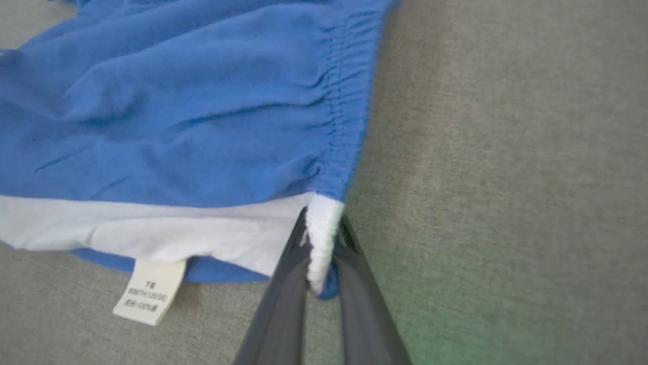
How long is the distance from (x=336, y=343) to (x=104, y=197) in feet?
0.409

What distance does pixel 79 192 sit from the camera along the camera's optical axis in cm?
12.1

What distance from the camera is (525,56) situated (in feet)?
0.384

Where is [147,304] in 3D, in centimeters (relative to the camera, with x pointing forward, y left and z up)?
(10.6, 7.5, -5.2)

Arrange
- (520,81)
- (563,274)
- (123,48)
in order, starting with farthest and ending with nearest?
(123,48), (520,81), (563,274)

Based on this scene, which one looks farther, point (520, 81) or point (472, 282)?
point (520, 81)

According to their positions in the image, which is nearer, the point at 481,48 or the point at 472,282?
the point at 472,282

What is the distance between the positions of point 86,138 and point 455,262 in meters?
0.182

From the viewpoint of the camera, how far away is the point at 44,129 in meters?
0.131

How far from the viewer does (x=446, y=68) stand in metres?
0.120

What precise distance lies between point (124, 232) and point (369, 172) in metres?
0.113

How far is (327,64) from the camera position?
0.114 meters

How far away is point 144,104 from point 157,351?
0.114m

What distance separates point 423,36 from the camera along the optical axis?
12.8cm

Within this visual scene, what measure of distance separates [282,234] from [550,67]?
0.466ft

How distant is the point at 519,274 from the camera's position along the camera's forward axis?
0.091 metres

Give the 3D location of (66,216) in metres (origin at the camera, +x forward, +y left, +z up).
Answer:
(0.121, 0.128, -0.017)

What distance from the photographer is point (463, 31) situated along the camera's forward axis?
0.126 metres

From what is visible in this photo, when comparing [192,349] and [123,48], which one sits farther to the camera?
[123,48]

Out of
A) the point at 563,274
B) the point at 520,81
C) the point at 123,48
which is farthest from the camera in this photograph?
the point at 123,48

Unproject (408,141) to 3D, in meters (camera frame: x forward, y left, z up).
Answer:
(0.111, -0.036, 0.018)

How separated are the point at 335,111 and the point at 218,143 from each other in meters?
0.055

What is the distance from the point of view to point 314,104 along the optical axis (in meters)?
0.115
